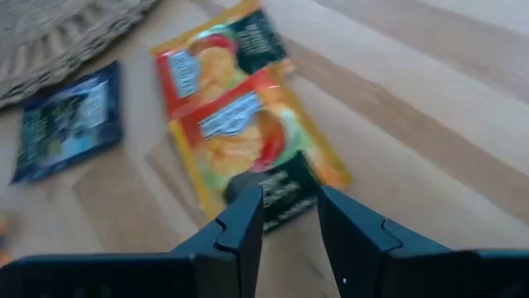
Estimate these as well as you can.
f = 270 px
the yellow-orange foil tea sachet at column 252, row 144 from gripper fingertips ... 3.5cm
